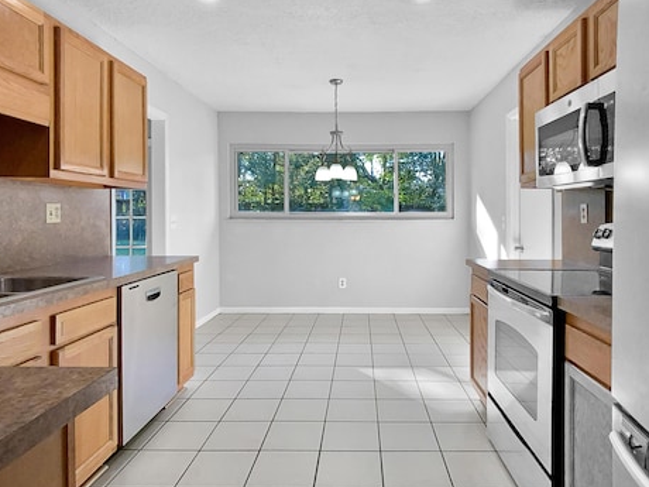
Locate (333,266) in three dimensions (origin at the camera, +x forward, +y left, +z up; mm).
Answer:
(6378, -115, -281)

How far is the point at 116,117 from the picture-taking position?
9.88 ft

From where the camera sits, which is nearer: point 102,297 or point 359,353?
point 102,297

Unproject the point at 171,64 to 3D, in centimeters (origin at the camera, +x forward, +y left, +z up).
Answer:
(447, 130, 152)

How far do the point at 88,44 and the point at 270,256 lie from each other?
3894mm

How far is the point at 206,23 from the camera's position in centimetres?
353

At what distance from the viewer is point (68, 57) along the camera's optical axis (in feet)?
8.29

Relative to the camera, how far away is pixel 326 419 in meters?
2.89

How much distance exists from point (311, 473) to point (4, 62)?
6.99 feet

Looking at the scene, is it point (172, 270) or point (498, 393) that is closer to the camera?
point (498, 393)

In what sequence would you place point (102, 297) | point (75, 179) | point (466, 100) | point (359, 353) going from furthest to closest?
point (466, 100), point (359, 353), point (75, 179), point (102, 297)

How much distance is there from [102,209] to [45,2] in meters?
1.28

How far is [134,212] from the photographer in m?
5.45

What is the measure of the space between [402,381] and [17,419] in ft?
10.5

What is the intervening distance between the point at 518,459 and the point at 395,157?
4.68 meters

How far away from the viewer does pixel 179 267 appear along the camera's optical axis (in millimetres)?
3187

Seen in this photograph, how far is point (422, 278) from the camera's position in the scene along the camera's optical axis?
20.7ft

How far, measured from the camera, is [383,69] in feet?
15.0

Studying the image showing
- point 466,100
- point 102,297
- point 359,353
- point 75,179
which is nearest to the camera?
point 102,297

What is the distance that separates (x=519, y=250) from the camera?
4.54 metres

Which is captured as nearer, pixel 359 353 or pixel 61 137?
pixel 61 137

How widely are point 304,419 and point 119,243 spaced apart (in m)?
3.58

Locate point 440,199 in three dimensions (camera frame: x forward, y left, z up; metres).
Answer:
(6.38, -1.43, 0.53)
